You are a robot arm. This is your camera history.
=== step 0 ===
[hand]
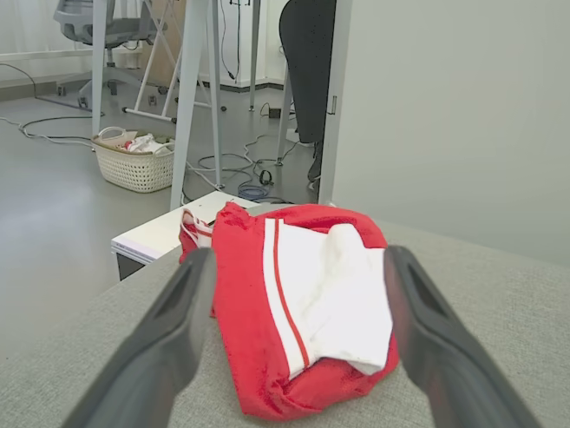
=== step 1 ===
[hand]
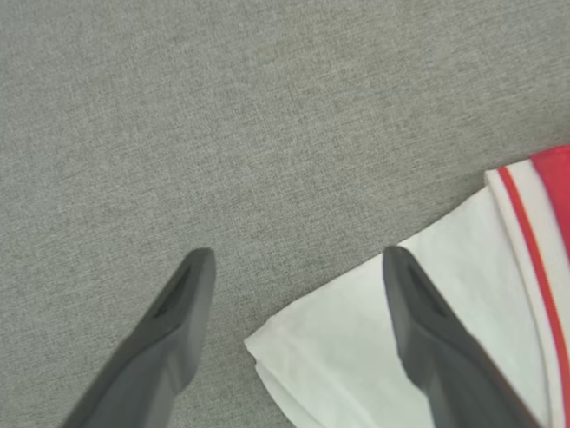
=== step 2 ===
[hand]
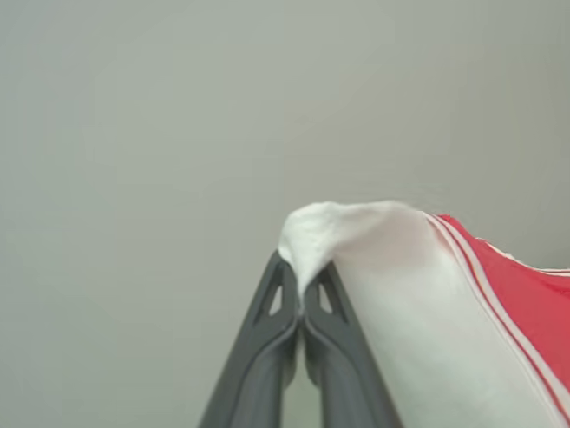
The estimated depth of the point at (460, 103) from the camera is 20.1 inches.
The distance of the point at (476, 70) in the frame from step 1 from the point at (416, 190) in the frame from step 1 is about 2.3 inches.
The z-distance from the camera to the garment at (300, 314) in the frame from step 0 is 11.6 inches.
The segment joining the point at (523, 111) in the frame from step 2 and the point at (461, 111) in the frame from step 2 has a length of 3.7 inches.
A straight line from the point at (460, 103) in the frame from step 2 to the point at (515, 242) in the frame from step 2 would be 8.6 inches long.
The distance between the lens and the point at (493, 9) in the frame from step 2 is 19.3 inches.
